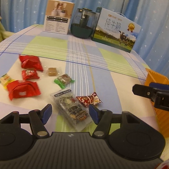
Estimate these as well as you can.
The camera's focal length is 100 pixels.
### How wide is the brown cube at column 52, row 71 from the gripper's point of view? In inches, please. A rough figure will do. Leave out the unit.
1

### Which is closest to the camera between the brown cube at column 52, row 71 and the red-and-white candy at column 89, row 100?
red-and-white candy

